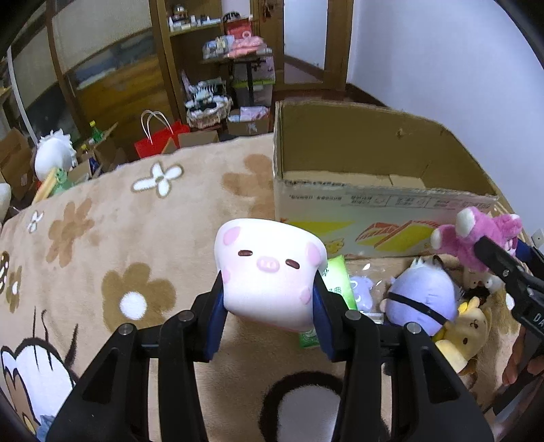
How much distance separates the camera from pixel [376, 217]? Approximately 0.150m.
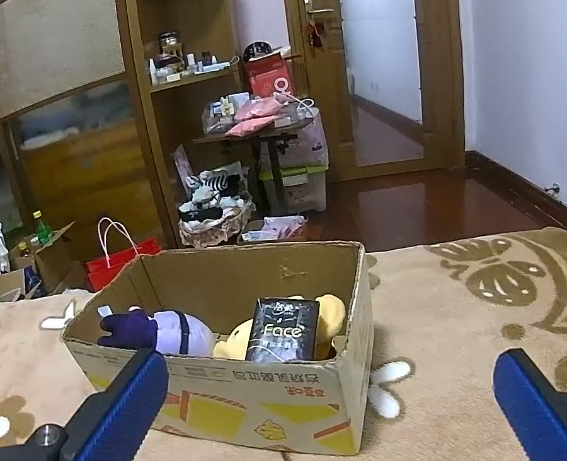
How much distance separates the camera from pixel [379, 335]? Approximately 0.378m.
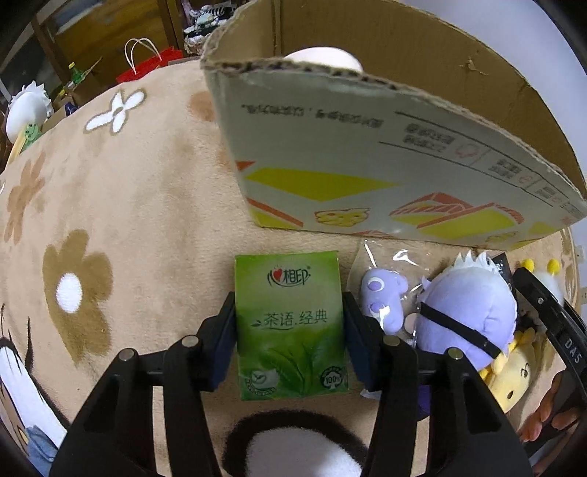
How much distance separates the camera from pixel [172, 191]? Approximately 0.148m.
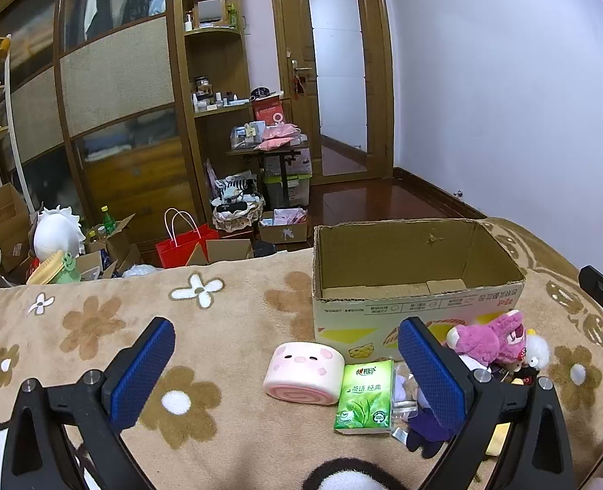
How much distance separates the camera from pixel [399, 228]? Approximately 0.344m.
